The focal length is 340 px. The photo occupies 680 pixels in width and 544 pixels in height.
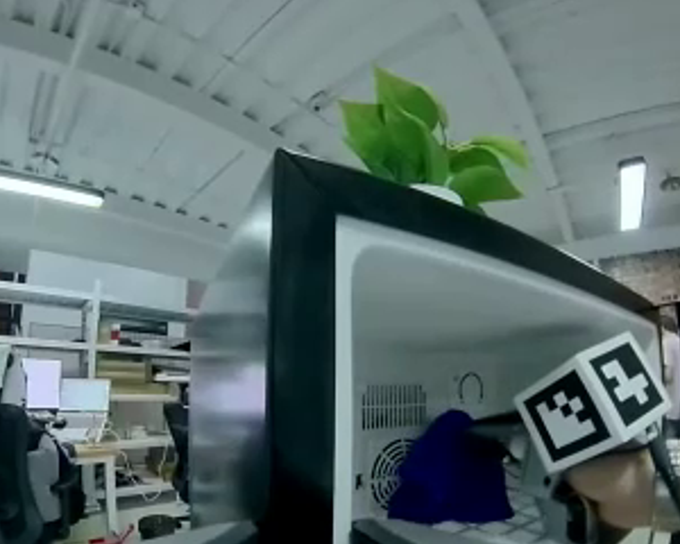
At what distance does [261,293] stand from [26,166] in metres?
3.595

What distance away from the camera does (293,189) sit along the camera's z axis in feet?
0.375

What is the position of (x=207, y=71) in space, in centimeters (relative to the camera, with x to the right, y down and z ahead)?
(-75.5, -124.2, 191.2)

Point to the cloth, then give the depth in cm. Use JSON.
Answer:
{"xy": [449, 468], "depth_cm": 30.5}

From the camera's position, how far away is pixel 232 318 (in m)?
0.139

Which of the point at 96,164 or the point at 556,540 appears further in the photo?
the point at 96,164

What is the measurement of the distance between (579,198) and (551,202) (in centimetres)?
31.8

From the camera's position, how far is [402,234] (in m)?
0.132

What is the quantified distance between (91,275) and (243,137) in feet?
8.066

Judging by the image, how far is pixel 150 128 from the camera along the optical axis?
7.441 feet

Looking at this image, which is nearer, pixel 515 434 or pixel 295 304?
pixel 295 304

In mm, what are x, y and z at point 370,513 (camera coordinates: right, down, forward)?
(37, 244, 295)

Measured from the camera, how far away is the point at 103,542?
1.198 metres

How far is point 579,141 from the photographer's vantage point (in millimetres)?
2393

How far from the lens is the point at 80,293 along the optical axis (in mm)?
2462

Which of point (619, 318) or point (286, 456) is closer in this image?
point (286, 456)

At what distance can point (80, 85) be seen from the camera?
1.764m

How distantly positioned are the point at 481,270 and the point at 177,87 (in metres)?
2.370
